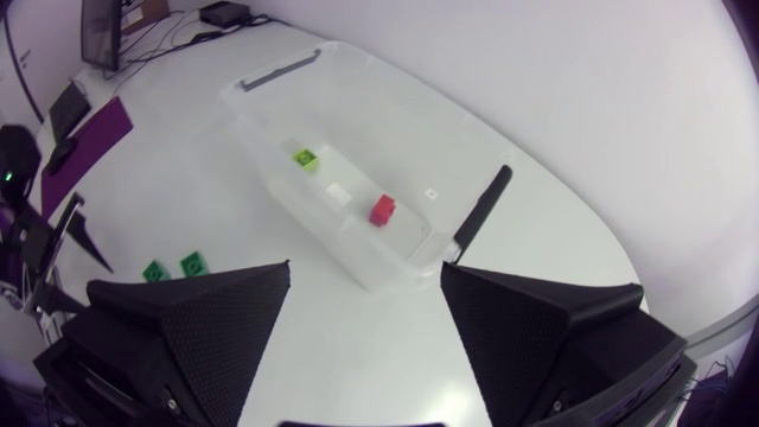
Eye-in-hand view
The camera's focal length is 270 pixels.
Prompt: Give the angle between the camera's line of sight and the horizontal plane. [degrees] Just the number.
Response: 59

